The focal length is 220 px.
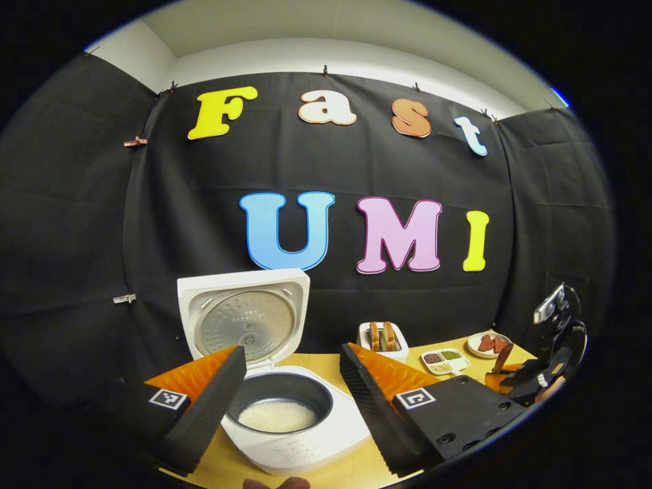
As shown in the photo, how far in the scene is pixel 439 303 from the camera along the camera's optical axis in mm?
793

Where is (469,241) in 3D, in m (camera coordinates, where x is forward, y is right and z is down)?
(0.802, 0.636, -0.018)

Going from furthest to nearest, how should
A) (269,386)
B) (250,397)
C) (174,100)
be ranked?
(174,100), (269,386), (250,397)

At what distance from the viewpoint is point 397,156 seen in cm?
77.0

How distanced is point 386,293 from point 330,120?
0.790m

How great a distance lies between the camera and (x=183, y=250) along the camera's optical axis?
0.671 m

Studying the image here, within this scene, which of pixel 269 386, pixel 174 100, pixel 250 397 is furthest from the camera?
pixel 174 100

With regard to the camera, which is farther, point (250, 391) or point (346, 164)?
point (346, 164)

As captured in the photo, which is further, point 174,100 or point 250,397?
point 174,100

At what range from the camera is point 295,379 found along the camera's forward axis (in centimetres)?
38.3

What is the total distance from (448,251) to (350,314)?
1.594ft

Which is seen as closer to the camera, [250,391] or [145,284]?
[250,391]

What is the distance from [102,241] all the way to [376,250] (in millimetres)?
1024

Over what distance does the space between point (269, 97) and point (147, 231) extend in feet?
2.688

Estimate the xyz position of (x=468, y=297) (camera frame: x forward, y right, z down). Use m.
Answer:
(0.818, 0.668, 0.262)

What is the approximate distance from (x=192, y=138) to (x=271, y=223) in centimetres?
53.3

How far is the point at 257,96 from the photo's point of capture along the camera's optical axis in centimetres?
69.4

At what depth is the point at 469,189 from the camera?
797mm

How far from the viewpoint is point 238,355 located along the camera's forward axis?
0.118m

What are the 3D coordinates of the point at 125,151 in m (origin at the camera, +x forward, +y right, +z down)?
(0.524, -0.801, -0.461)

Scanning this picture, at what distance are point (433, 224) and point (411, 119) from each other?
0.531m

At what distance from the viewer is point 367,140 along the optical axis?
0.766m

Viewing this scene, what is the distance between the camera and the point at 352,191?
0.761 metres
